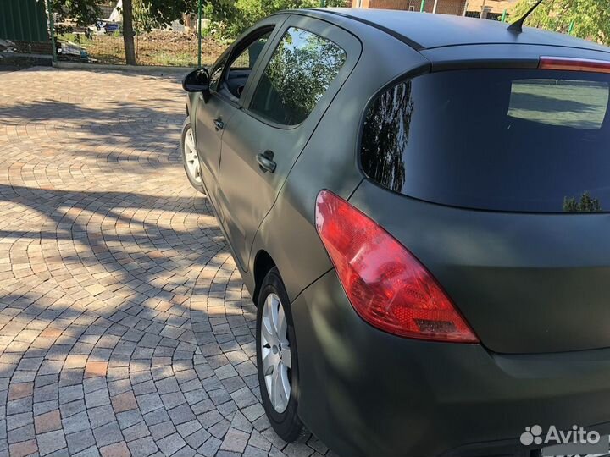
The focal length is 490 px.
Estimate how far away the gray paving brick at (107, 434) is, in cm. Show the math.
Opposite edges: (95, 438), (120, 431)
Actual size ≈ 12.4 cm
Apparent size = √((120 − 95)² + (438 − 431)²) = 26 px
Depth = focal length × actual size ÷ apparent size = 490 × 12.4 ÷ 26 = 233.7 cm
